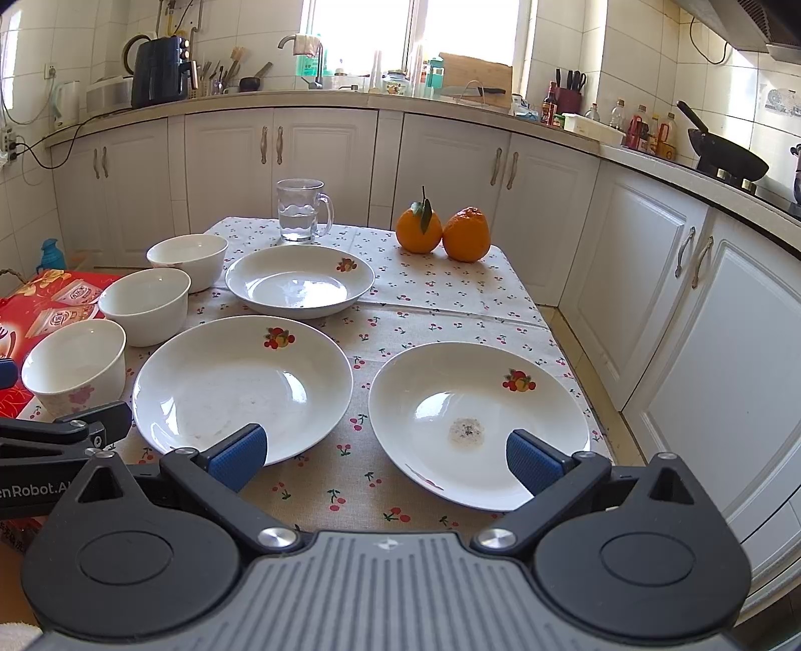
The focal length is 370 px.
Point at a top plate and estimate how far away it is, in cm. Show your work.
Location: (290, 281)
Edges: (226, 282), (373, 282)
Apparent span = 373 - 226 = 147 px
True span ~ 17.7 cm
Distance from the camera = focal length * true span / apparent span = 370 * 17.7 / 147 = 44.6 cm
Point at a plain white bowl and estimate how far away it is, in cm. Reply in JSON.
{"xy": [151, 322], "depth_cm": 30.2}
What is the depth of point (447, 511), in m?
0.233
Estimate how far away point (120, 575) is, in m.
0.038
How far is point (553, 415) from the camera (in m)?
0.297
